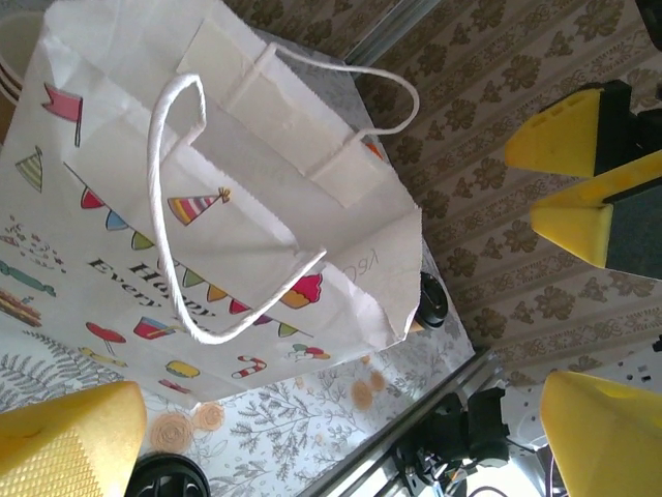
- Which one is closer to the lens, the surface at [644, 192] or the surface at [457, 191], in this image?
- the surface at [644, 192]
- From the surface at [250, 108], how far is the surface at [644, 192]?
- 22.2 cm
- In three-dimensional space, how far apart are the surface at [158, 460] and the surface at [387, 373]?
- 34.6 cm
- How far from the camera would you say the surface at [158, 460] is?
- 34.5 cm
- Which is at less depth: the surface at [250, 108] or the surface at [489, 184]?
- the surface at [250, 108]
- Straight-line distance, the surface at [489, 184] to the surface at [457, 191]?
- 6.9 cm
